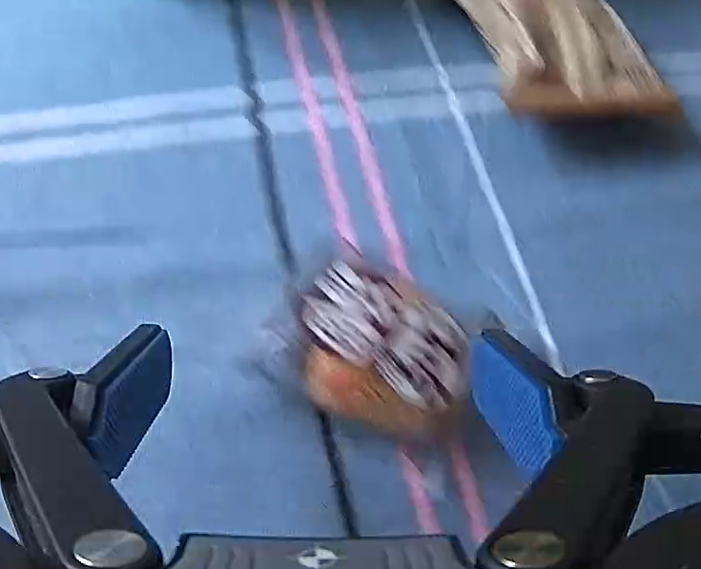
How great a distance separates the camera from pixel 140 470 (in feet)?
0.597

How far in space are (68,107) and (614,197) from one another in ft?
0.646

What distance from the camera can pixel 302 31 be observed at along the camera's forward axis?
0.261 m

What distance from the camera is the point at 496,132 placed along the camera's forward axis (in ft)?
0.824

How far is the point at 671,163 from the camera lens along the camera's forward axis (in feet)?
0.844

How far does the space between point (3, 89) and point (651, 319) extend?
24.0 cm

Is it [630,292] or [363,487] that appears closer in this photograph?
[363,487]

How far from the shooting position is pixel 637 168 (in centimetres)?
25.3

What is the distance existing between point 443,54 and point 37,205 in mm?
161

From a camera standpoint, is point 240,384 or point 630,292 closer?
point 240,384

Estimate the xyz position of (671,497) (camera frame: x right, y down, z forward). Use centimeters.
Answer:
(9.6, 6.7, 19.4)

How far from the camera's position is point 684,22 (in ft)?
0.985

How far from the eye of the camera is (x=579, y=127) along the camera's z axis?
0.258 metres

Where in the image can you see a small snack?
(379, 346)

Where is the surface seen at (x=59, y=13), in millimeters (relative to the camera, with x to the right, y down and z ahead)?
(-114, -103, 248)

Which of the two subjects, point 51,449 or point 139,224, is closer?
point 51,449

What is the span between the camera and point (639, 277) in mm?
231

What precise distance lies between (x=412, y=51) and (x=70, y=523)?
0.233 meters
